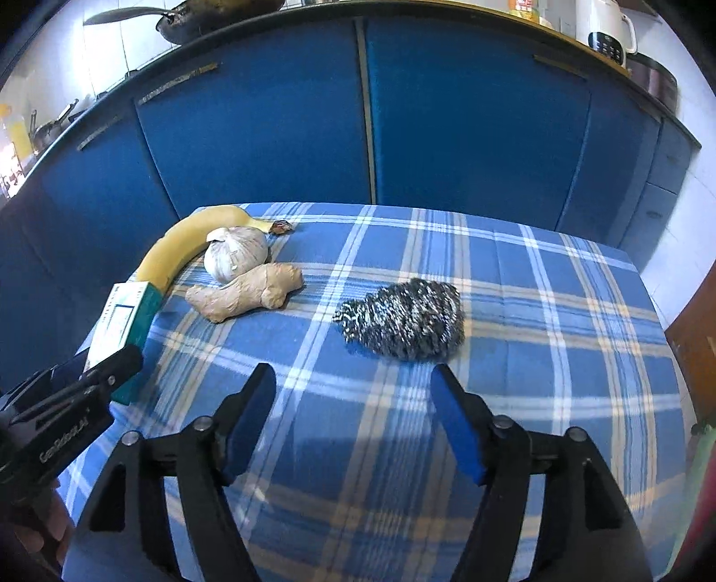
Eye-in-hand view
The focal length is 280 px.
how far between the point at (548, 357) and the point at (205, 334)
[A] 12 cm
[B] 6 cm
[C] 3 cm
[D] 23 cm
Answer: D
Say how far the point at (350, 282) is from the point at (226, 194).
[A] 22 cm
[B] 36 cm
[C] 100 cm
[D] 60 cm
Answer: B
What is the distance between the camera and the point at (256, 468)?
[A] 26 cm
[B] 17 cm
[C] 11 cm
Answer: C
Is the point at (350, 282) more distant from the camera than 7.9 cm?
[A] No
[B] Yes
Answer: B
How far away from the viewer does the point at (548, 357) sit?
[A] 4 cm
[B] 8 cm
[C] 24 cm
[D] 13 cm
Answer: D
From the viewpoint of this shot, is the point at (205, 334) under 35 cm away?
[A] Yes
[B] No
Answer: A
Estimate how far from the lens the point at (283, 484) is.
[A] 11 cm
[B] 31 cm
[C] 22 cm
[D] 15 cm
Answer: A
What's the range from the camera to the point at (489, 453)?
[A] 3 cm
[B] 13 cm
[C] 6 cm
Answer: C
